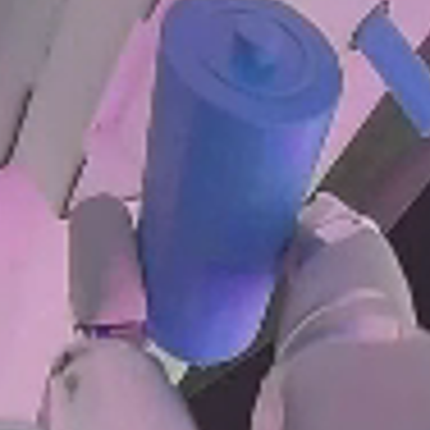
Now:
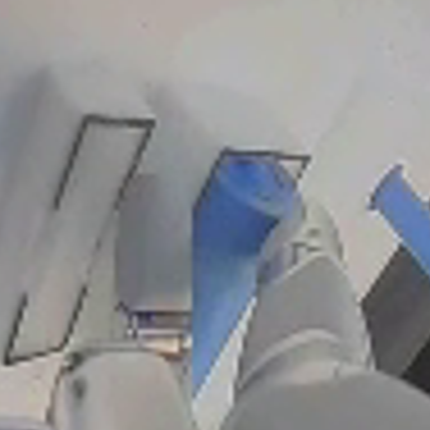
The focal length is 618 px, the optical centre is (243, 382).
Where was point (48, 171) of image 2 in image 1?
out of view
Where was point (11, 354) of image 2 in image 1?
out of view
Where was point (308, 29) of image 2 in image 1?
out of view
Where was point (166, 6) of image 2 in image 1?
out of view
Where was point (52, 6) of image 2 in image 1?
out of view
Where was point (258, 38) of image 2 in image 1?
out of view
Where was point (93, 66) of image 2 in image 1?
out of view
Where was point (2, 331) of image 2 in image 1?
out of view
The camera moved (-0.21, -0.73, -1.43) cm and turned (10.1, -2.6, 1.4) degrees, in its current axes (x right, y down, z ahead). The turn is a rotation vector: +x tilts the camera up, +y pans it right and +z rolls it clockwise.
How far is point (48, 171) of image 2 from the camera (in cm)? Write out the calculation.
In image 1: out of view, so can't triangulate
Estimated depth ~ 11.2 cm
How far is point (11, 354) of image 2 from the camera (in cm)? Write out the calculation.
In image 1: out of view, so can't triangulate
Estimated depth ~ 13.5 cm
